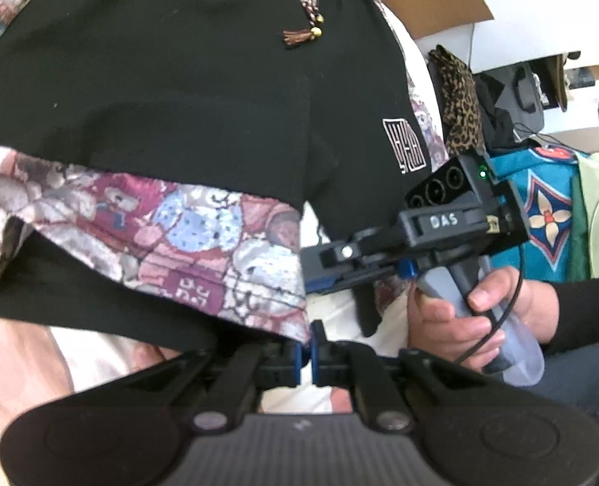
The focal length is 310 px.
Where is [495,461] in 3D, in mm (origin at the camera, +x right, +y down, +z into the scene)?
(39, 42, 39)

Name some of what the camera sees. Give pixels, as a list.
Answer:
- teddy-bear print hem (204, 237)
- teal patterned fabric (548, 213)
- leopard-print cloth (457, 99)
- black garment (179, 87)
- tasselled drawstring (316, 32)

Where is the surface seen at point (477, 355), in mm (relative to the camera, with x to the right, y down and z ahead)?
(139, 86, 199)

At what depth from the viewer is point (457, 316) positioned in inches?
8.18

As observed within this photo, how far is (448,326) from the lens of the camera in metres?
0.206

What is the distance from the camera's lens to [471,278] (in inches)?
8.10

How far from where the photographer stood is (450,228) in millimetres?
149

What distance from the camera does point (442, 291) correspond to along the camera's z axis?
0.677ft

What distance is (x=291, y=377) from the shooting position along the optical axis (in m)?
0.090

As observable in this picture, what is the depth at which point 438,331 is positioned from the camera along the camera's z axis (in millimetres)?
212

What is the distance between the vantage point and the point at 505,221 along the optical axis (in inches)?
6.74
